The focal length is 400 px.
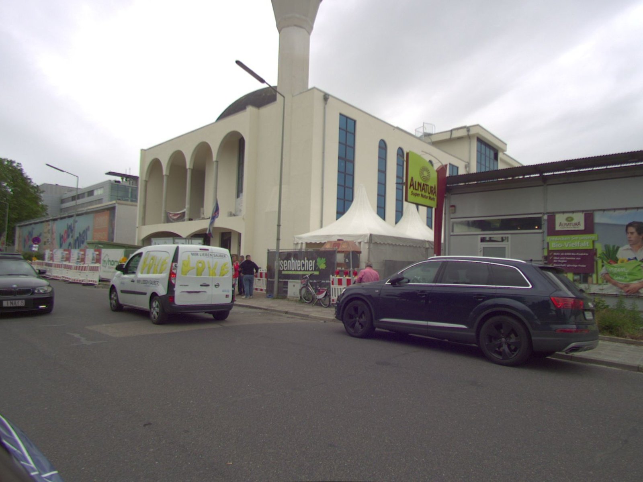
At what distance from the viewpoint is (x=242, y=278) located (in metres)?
9.30

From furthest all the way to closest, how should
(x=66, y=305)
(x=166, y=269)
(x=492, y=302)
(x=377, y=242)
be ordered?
(x=377, y=242)
(x=66, y=305)
(x=166, y=269)
(x=492, y=302)

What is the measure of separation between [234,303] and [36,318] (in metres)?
4.57

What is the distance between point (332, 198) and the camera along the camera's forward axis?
82.8 ft

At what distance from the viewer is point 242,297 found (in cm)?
931

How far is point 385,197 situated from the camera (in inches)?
1163

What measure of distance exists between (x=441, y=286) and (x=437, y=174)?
878cm

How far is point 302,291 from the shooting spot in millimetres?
15041

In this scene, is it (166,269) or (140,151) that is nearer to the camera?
(166,269)

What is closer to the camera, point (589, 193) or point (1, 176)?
point (589, 193)

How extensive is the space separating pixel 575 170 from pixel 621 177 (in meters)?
1.33

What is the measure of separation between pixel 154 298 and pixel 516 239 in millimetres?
12657

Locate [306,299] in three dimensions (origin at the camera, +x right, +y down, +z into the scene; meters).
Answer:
(-0.55, 2.10, 14.91)

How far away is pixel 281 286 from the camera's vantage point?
53.7ft

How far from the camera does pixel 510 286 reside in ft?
20.7

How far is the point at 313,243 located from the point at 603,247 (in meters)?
12.2

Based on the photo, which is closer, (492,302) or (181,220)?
(492,302)

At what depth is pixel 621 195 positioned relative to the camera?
42.0 feet

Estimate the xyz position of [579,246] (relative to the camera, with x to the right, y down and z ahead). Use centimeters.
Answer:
(883, 17, 1346)

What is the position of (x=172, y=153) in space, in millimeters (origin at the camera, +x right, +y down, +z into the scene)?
(-13112, -7466, 35678)

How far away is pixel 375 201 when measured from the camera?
28.5 metres

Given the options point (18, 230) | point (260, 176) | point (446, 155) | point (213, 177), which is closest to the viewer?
point (260, 176)

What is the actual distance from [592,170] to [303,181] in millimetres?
15208
